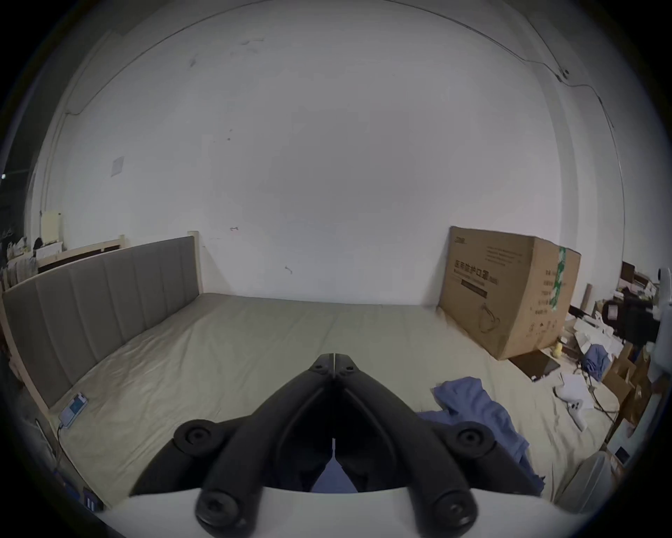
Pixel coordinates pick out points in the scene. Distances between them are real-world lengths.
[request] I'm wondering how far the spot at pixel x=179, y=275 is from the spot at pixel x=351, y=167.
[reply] Approximately 42.6 inches.
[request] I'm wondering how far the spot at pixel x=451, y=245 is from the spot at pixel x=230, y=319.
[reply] Approximately 48.7 inches.
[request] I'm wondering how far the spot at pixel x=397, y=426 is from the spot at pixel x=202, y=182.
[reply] Approximately 52.9 inches.
